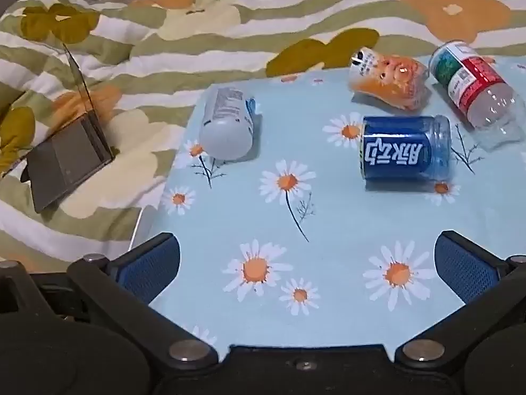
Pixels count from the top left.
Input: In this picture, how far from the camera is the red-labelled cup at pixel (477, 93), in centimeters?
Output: It's about 38.4 cm away.
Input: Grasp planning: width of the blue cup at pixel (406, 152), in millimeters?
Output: The blue cup at pixel (406, 152): about 86 mm.
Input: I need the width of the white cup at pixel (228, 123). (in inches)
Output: Around 2.3 in across.
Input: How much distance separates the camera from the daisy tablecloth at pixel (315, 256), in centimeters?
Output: I'd say 35.9 cm.
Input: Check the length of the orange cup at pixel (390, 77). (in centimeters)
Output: I'd guess 9.3 cm.
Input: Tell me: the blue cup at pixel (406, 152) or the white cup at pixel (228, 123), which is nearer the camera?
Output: I'd say the blue cup.
